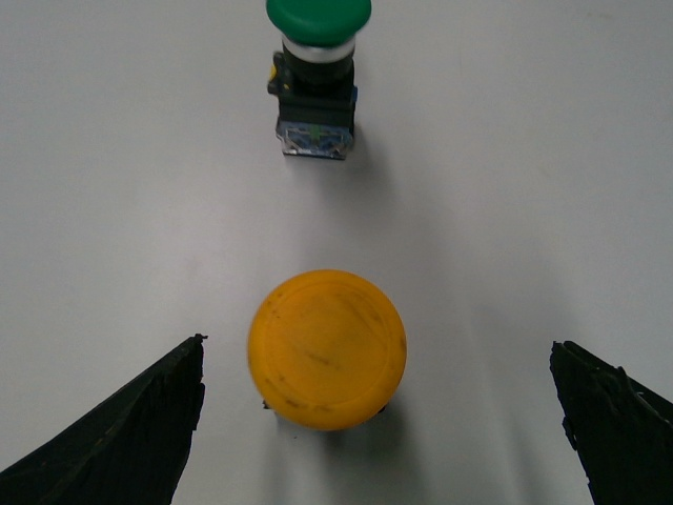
> How far is the surface at <362, 105> beyond the surface at <105, 327> as seen from the camera?
A. 5.2 centimeters
B. 2.6 centimeters
C. 1.3 centimeters
A.
> Give me the depth of the surface at <283, 439>.
A. 15.3 centimeters
B. 10.0 centimeters
A.
> The surface at <154, 249> vs the surface at <223, 416>: is the first one nearer the camera?
A. Yes
B. No
B.
> How far away from the viewer does the surface at <243, 266> sit?
A. 2.8 centimeters
B. 9.6 centimeters
C. 5.1 centimeters
D. 17.8 centimeters
D.
